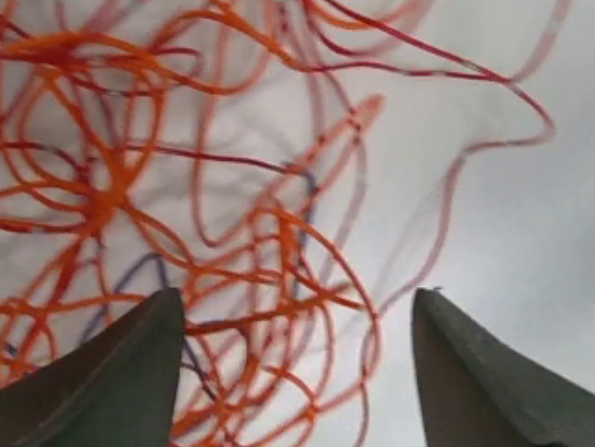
- Check if the point at x=277, y=377 is closer to camera than the point at x=19, y=132.
- No
- How far from the point at x=579, y=329 is the point at x=139, y=41? No need to be exact.
- 20cm
- Less than 10cm from the camera: is that where the point at x=243, y=49 is?
- No
- Quick one: depth of the point at x=477, y=379? No need to be exact.
- 10cm
- Where along the depth axis is the point at x=579, y=329, counting from the camera? No need to be exact.
- 28cm
- I'd like the distance from the camera to the point at x=39, y=127. No need to be exact.
- 18cm
